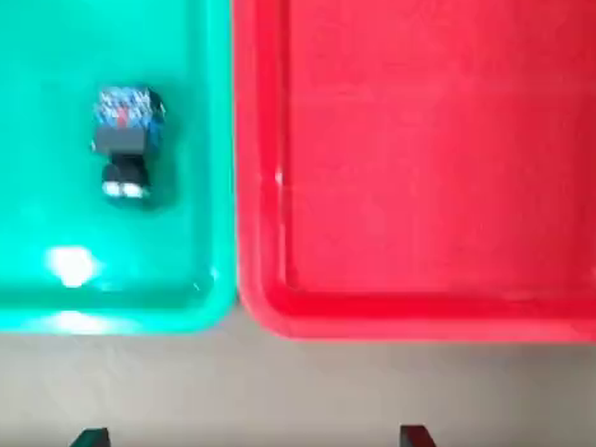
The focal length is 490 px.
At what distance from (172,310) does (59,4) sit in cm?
21.4

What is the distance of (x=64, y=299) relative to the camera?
1.083 feet

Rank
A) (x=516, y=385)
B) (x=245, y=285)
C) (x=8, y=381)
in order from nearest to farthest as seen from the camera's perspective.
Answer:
(x=245, y=285) → (x=516, y=385) → (x=8, y=381)

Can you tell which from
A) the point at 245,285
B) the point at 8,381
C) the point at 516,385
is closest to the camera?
the point at 245,285

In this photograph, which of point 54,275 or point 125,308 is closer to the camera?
point 125,308

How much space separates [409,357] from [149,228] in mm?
194

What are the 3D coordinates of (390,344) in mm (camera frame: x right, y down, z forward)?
(61, 80, 324)

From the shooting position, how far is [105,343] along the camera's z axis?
0.338 metres

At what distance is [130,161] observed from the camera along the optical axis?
0.303 m

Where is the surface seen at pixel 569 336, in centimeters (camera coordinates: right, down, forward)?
(15.8, 6.6, 28.5)

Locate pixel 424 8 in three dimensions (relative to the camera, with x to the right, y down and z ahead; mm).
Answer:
(77, -131, 311)

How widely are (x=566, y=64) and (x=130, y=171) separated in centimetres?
27.2

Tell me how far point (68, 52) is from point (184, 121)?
0.091 m

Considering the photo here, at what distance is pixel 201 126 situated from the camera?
0.324m

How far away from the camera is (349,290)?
1.057 feet

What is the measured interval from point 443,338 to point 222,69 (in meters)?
0.206

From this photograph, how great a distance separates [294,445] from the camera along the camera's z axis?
0.331 metres

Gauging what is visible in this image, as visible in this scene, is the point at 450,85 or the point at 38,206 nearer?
the point at 450,85

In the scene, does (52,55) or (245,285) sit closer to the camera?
(245,285)

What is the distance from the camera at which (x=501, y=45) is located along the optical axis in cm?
30.9

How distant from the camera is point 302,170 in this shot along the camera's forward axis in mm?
321

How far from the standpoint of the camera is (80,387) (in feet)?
1.118

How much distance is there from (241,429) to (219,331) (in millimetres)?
71
